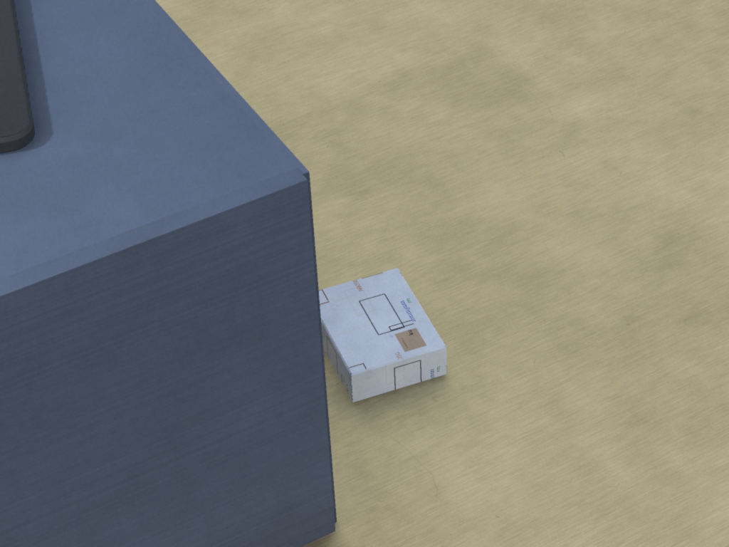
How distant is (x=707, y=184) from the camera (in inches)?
44.16

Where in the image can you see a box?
(379, 335)

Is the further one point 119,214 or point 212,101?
point 212,101

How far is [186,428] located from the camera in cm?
82.7

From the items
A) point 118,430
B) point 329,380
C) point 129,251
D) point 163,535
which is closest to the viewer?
point 129,251

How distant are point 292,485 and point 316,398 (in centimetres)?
5.4

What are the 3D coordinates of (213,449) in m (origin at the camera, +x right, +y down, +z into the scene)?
(-0.070, 0.081, 0.844)

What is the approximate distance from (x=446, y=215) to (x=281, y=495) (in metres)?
0.279

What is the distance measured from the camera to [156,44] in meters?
0.858

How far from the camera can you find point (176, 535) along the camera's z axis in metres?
0.866

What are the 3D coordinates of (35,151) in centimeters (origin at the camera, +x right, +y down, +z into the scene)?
(-14.4, -5.3, 80.0)

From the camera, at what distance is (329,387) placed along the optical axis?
3.292ft

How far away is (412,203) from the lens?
1120 millimetres

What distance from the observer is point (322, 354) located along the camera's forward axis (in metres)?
0.852

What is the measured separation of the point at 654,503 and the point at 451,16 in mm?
461

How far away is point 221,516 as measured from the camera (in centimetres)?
87.4

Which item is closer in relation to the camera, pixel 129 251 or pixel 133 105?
pixel 129 251

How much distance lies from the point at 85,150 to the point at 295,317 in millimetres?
119
